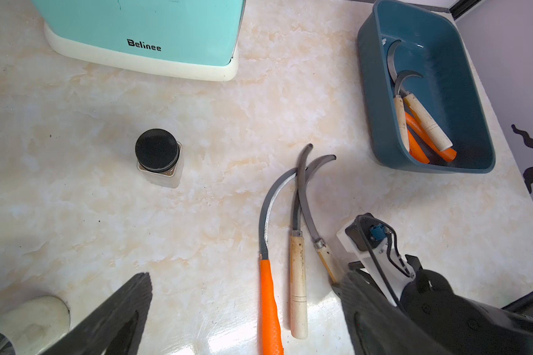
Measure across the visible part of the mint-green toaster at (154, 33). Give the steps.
Physical size ≈ 26.0 cm
Edge pixels: (45, 33), (238, 33)
Apparent size = 238 − 45 = 193 px
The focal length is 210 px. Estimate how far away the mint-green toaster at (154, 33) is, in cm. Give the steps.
Distance = focal length × physical size / apparent size = 210 × 26.0 / 193 = 28.3 cm
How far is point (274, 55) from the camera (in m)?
0.416
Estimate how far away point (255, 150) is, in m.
0.358
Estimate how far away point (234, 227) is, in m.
0.320
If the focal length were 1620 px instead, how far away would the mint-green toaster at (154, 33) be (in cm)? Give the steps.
Distance = focal length × physical size / apparent size = 1620 × 26.0 / 193 = 218.2 cm
